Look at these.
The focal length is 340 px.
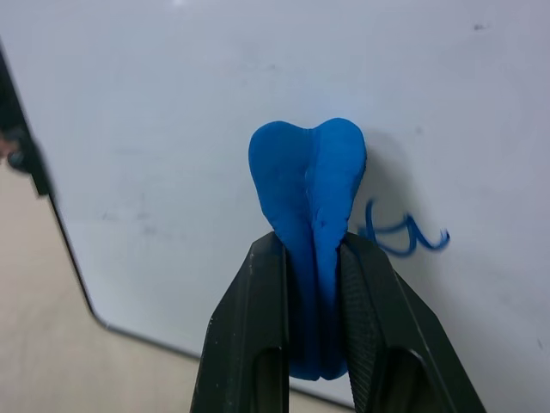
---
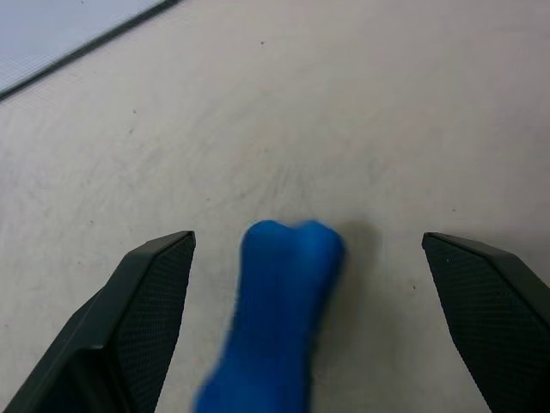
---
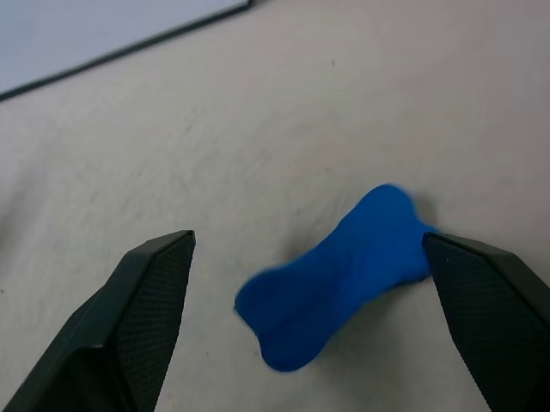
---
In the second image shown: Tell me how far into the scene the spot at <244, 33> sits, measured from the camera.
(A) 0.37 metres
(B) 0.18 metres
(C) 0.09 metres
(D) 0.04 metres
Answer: B
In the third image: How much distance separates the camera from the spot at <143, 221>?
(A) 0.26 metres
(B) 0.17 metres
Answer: B
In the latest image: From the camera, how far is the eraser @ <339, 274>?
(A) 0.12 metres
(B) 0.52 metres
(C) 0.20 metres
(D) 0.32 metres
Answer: A
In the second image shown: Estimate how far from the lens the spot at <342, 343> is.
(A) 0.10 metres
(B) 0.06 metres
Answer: A
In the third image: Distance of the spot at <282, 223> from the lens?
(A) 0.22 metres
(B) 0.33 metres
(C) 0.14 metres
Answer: C
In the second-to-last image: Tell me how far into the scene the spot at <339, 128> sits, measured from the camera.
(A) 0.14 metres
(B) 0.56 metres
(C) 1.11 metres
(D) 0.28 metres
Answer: A
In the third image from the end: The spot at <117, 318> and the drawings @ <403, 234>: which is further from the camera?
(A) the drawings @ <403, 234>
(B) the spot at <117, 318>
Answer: B
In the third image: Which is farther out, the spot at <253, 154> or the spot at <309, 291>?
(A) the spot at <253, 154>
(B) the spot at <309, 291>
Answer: A
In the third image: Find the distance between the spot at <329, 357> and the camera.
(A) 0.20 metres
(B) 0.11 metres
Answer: B
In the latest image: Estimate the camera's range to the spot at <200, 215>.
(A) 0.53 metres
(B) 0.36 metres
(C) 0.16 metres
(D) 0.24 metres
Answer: C
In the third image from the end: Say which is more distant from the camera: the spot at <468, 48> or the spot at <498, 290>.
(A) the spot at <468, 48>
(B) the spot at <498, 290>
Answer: B
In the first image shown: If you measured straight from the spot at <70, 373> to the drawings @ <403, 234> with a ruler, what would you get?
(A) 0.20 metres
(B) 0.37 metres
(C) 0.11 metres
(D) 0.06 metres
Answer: A
